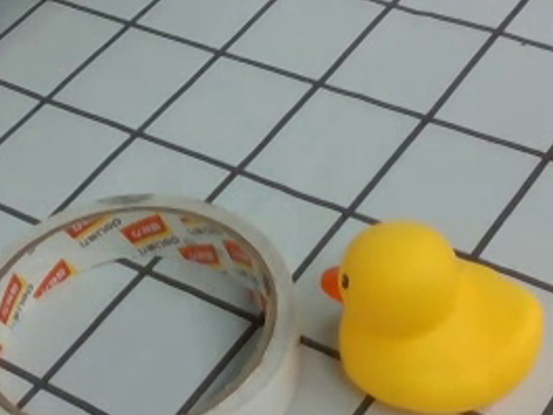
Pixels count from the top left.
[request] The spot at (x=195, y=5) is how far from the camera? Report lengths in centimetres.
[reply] 47.1 cm
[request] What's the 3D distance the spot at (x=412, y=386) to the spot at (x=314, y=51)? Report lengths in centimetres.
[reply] 16.6 cm
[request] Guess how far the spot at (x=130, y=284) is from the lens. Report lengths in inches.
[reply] 14.3 in
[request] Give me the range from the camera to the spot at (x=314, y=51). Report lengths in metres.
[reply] 0.443 m
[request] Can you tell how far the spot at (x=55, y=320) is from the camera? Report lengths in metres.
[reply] 0.356 m
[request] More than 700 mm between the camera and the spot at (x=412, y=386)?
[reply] No
